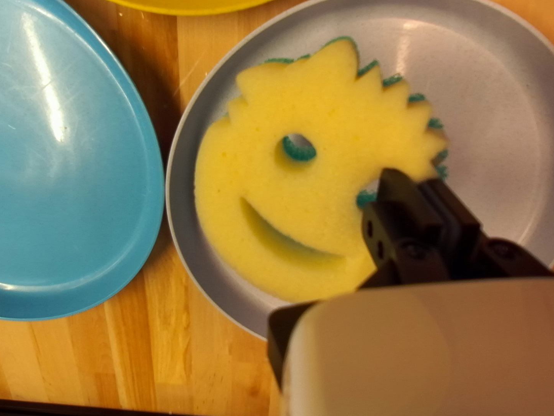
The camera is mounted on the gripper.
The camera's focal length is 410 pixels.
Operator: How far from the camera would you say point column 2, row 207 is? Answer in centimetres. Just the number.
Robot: 27.7
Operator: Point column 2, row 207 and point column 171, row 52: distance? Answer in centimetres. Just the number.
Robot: 16.7
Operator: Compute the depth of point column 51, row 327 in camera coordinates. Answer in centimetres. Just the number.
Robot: 33.3
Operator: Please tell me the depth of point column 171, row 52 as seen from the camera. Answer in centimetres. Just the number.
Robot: 23.6
